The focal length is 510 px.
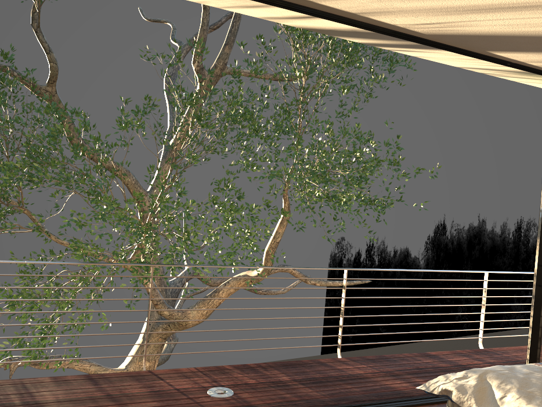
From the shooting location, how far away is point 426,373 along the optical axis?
13.7ft

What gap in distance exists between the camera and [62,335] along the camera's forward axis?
3626mm

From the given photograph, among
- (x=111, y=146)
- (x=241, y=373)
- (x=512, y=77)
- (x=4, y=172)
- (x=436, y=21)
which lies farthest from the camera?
(x=111, y=146)

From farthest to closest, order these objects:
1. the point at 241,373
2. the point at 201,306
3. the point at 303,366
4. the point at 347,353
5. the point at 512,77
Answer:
the point at 347,353
the point at 201,306
the point at 512,77
the point at 303,366
the point at 241,373

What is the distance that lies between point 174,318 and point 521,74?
27.3 ft

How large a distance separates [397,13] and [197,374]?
2786 mm

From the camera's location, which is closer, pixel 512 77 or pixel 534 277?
pixel 534 277

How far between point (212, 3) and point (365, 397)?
290cm

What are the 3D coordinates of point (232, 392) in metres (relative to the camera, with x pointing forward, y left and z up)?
(3.48, 0.26, -1.27)

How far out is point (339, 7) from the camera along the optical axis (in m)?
2.91

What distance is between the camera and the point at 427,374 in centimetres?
414

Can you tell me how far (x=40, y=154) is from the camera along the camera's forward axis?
6907 millimetres

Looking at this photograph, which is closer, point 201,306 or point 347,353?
point 201,306

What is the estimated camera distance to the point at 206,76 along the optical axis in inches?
442

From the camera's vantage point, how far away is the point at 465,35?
306 cm

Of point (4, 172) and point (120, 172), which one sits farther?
point (120, 172)

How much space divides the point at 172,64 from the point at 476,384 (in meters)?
5.38

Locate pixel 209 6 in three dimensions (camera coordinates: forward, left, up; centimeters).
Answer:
(1041, 124, 397)

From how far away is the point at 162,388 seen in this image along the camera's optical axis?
137 inches

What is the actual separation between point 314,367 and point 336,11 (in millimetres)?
2683

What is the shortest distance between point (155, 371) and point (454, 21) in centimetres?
306

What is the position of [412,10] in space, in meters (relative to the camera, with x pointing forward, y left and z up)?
(2.68, -0.75, 1.03)

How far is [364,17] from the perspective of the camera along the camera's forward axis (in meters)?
3.05
